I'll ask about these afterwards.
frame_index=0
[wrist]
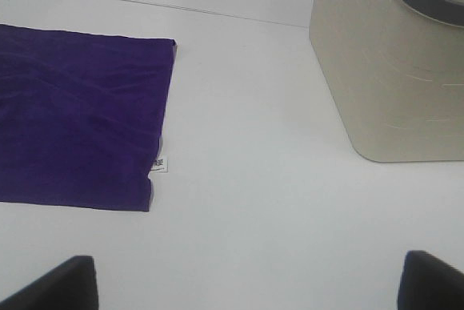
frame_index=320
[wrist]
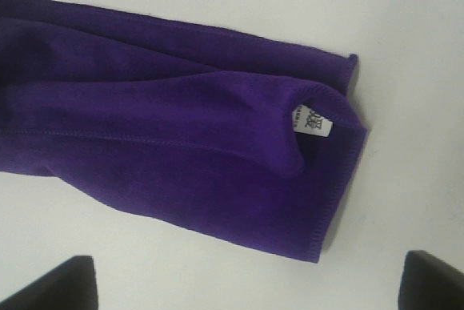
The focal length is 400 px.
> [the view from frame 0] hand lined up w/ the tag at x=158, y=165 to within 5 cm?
no
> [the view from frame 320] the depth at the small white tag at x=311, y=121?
The small white tag at x=311, y=121 sits about 25.3 cm away.
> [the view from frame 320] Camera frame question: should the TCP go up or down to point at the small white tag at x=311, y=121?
Up.
